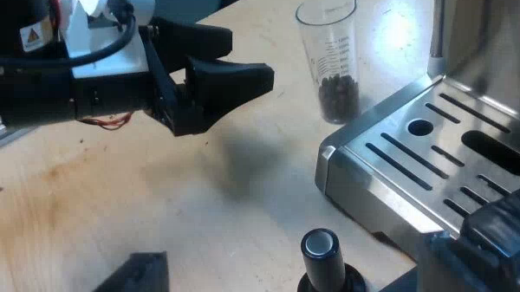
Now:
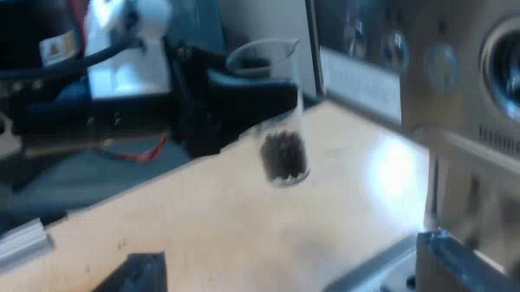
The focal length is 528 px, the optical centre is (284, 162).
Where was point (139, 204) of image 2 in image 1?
hidden
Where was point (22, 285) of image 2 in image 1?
[16, 159]
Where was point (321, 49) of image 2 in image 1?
out of view
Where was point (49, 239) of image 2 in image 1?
hidden
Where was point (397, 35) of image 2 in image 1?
out of view
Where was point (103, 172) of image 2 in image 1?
hidden
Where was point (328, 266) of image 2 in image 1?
[328, 122]
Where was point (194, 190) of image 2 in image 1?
hidden
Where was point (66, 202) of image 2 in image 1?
hidden
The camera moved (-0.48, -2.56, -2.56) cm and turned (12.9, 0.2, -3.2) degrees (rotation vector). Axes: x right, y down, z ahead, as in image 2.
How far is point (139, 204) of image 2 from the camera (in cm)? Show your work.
Match in image 1: hidden, so can't triangulate
Estimated depth ≈ 68.5 cm
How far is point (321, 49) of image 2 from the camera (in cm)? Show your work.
Match in image 1: out of view, so can't triangulate
Estimated depth ≈ 31.6 cm
